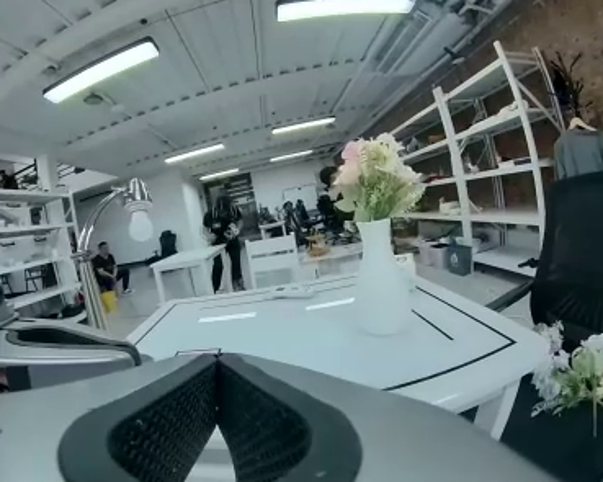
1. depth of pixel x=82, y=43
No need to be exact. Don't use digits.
one hundred eight centimetres
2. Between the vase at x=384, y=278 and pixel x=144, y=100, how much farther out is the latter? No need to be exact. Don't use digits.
two hundred fifteen centimetres
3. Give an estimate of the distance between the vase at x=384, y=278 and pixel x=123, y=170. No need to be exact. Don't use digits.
five hundred forty-one centimetres
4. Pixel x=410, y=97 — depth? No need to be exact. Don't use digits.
three hundred eighty-four centimetres
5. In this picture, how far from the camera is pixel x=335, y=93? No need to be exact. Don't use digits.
four hundred twenty-one centimetres
